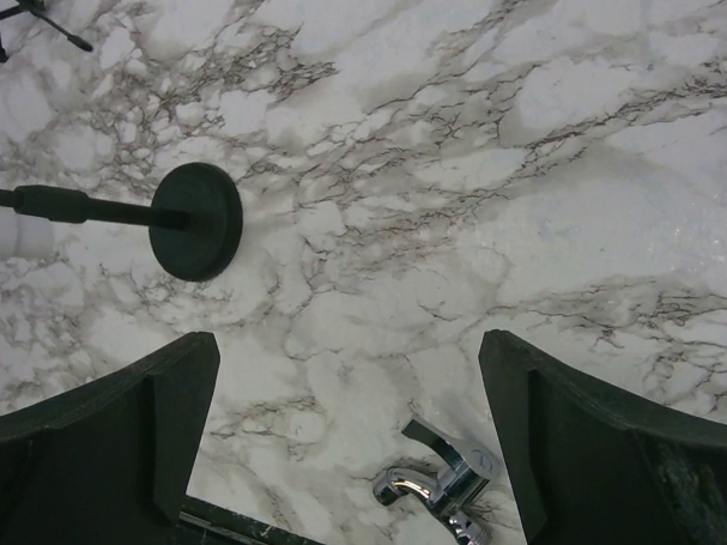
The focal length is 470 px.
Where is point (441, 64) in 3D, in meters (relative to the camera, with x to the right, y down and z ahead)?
(0.054, -0.145, 0.328)

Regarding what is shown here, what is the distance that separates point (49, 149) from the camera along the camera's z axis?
566 millimetres

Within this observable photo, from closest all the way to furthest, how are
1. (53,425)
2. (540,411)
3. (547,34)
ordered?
(53,425), (540,411), (547,34)

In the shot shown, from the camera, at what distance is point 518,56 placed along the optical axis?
303mm

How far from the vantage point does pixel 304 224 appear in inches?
15.05

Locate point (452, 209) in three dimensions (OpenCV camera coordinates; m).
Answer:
(0.061, -0.043, 0.323)

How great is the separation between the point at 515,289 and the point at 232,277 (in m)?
0.245

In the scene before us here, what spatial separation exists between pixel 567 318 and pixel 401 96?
192mm

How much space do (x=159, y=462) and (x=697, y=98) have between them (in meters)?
0.308

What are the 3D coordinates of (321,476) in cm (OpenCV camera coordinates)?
(-3.4, 16.3, 37.2)

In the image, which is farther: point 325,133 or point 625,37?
point 325,133

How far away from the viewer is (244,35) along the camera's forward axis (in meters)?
0.417

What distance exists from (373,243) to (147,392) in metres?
0.260

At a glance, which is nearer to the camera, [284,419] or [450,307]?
[450,307]

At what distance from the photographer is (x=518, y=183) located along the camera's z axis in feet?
0.990

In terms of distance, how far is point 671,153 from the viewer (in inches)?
10.29

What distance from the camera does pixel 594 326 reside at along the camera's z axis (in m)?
0.279

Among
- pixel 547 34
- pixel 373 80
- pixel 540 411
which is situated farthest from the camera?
pixel 373 80

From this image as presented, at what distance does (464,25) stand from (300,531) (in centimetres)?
40.5

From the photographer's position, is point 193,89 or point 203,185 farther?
point 193,89

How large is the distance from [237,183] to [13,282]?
0.400 meters

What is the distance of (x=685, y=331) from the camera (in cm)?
25.7

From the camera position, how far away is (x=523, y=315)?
0.299 meters
